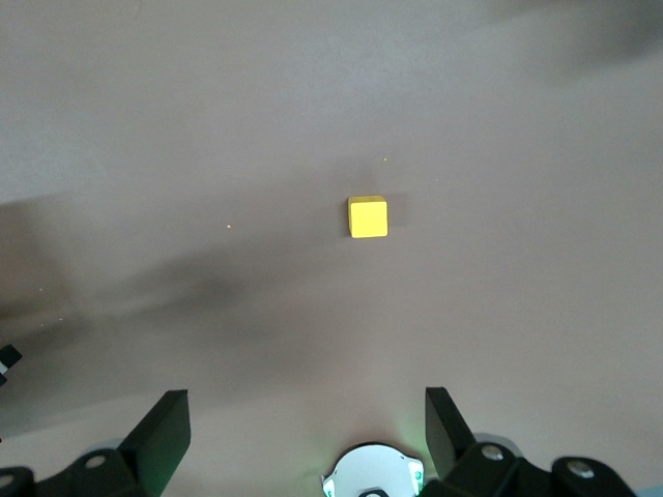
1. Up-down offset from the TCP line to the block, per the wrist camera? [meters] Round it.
Up by 0.06 meters.
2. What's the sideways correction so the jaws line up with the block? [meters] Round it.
Right by 0.06 meters.
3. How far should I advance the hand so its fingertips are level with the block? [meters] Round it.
0.39 meters.
